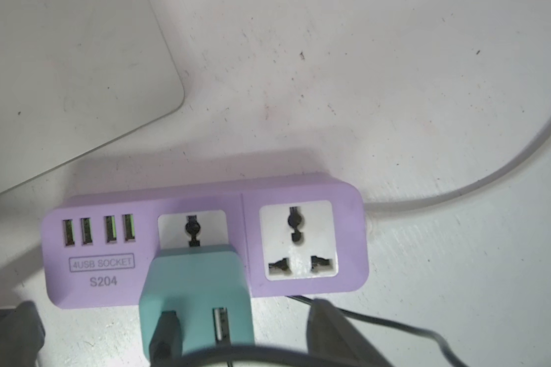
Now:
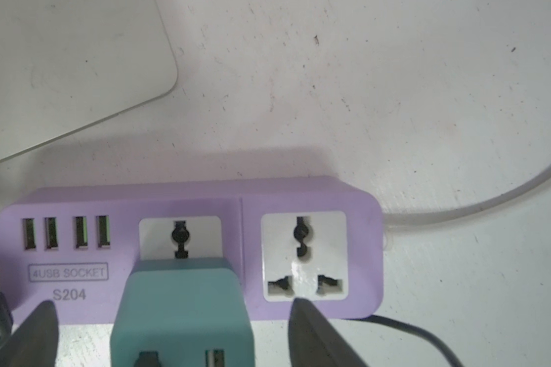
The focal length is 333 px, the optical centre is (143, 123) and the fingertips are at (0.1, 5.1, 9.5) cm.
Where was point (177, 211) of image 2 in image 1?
[189, 207]
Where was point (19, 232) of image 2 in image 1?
[60, 232]
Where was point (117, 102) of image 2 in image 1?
[135, 120]
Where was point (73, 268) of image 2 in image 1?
[106, 259]
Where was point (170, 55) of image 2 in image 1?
[177, 78]
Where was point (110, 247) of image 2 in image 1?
[135, 240]
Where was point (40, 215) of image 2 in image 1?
[77, 216]
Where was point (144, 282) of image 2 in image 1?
[164, 267]
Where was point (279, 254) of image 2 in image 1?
[277, 239]
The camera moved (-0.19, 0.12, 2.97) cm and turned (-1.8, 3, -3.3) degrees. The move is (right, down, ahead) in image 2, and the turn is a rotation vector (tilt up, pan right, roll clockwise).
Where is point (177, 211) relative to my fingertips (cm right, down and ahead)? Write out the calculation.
Match in image 1: (189, 207)
Lens distortion: small, but non-square pixels can throw off triangulation
Depth by eye: about 12.8 cm
Right of the camera: about 1.3 cm
Down from the camera: about 3.1 cm
Offset = (right, down, depth) - fingertips = (1.3, 3.1, 12.8) - (0.1, 5.1, 9.5) = (1.2, -2.0, 3.3) cm
Would closing now pinch that exact spot? no
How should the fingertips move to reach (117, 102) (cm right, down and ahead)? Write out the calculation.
Match in image 1: (135, 120)
Lens distortion: small
Without the rotation = (135, 120) rotated by (1.8, -3, 3.3) degrees = (118, 109)
Disparity in y = 109 - 102 = 7 px, too small to triangulate
Depth by eye: about 15.3 cm
Right of the camera = (x - centre x) * depth / focal length = (117 - 143) * 15.3 / 333 = -1.2 cm
Down from the camera = (y - centre y) * depth / focal length = (102 - 123) * 15.3 / 333 = -1.0 cm
Offset = (right, down, depth) - fingertips = (-1.2, -1.0, 15.3) - (0.1, 5.1, 9.5) = (-1.3, -6.1, 5.8) cm
Would closing now pinch that exact spot? no
